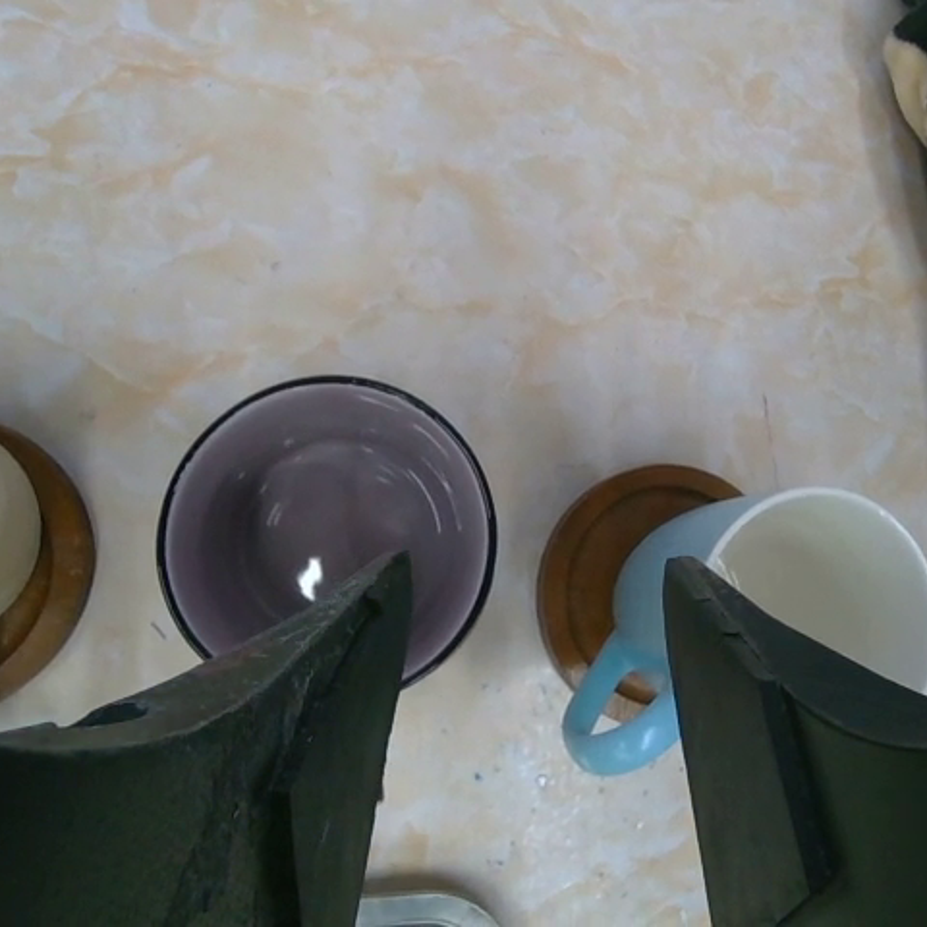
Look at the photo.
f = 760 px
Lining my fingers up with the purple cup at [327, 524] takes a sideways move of 0.08m to the left.
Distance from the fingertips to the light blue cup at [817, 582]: 0.16m.
